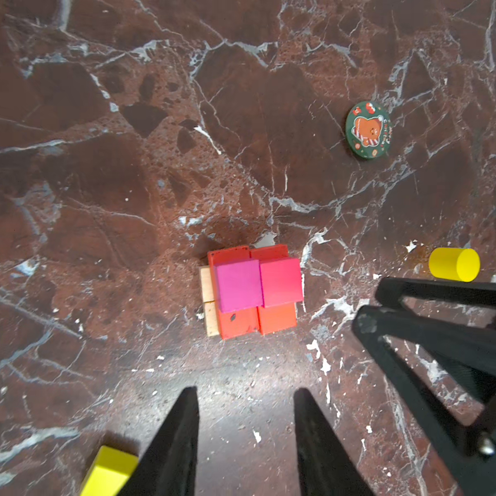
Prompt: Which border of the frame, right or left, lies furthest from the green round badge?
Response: left

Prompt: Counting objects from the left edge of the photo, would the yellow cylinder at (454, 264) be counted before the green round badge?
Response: no

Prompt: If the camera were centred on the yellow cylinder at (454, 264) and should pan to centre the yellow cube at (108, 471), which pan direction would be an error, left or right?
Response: right

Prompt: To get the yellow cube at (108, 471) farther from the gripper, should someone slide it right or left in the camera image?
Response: left

